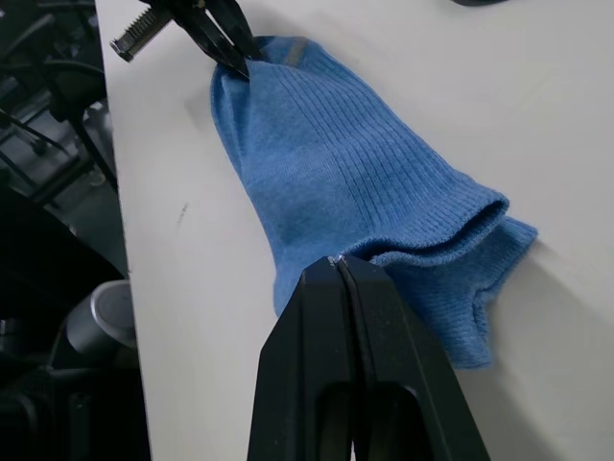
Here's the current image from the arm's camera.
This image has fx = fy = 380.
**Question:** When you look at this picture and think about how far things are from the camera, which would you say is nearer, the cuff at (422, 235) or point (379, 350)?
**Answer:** point (379, 350)

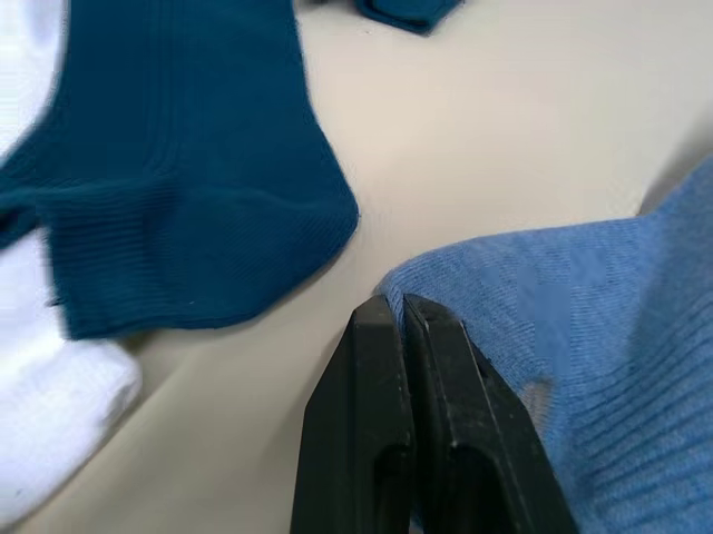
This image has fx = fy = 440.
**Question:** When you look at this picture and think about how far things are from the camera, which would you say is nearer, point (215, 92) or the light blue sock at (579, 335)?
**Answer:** the light blue sock at (579, 335)

